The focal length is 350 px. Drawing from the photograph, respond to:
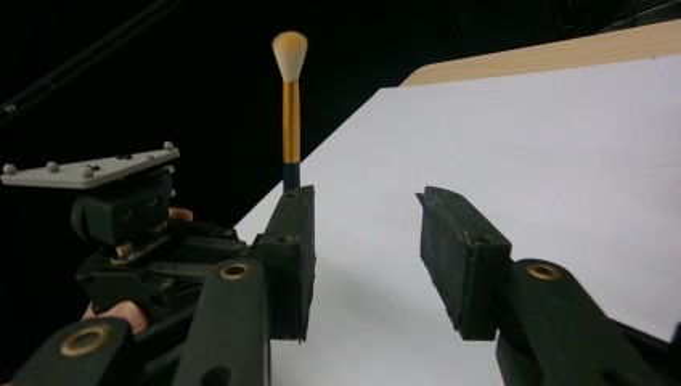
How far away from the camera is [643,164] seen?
0.787 ft

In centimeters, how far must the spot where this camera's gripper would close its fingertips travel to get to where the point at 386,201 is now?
27.1

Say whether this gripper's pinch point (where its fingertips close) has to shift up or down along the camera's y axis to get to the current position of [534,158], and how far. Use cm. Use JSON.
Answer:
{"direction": "up", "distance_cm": 3.6}

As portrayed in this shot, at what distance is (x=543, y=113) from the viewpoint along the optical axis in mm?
340

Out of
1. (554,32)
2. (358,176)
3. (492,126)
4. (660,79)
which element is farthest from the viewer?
(554,32)

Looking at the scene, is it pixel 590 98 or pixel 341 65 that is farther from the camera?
pixel 341 65

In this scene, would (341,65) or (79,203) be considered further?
(341,65)

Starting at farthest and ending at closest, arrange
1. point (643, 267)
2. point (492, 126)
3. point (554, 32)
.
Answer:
point (554, 32)
point (492, 126)
point (643, 267)

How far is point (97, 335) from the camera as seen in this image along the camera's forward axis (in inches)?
2.20

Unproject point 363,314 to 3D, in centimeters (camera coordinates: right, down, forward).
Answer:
(1.9, 9.8, 28.2)

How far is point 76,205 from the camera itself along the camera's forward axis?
0.197 metres

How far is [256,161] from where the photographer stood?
4.510 feet

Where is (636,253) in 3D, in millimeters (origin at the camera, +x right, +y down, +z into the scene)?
(172, 35, 201)

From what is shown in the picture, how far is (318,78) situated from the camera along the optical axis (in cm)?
146.0

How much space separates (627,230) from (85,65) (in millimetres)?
1299

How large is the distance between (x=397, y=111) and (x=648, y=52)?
29.0 cm

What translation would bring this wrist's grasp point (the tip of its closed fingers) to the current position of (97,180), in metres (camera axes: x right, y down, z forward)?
(-0.138, -0.013, 0.072)

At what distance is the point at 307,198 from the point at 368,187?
0.327m

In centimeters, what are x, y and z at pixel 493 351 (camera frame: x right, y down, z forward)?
(9.1, 9.4, 20.6)

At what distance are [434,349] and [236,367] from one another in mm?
208

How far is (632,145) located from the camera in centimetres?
25.6

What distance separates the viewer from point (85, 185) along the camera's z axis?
0.181 metres

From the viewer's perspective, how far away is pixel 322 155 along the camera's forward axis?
57.8 cm

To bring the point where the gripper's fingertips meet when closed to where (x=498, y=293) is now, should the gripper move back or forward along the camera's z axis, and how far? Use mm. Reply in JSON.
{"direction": "back", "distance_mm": 39}

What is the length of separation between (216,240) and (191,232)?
0.026 m

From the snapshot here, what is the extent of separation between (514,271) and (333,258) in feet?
0.961

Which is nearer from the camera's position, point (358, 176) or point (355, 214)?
point (355, 214)
